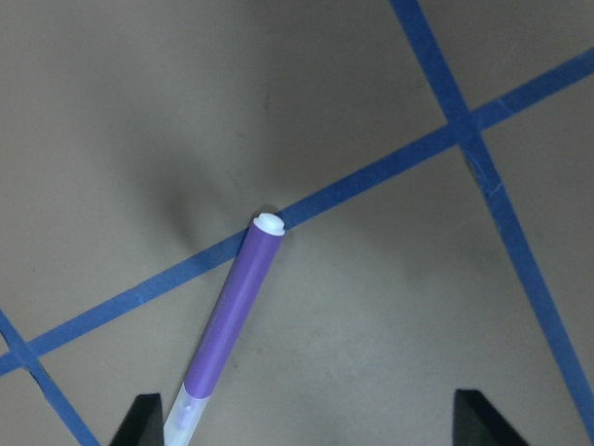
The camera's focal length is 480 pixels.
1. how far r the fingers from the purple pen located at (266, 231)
3 inches.
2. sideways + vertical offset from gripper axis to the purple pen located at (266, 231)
Left: 1 inch / up: 2 inches.
